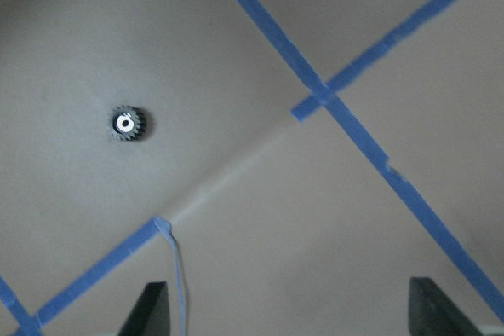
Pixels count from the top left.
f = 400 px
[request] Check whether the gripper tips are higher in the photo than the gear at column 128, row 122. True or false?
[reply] False.
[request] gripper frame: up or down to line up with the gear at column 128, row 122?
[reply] Up.
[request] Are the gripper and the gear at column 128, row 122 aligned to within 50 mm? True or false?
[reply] False.
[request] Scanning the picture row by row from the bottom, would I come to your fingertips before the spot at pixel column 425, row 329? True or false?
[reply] False.
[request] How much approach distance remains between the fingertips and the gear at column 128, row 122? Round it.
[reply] About 9 cm.
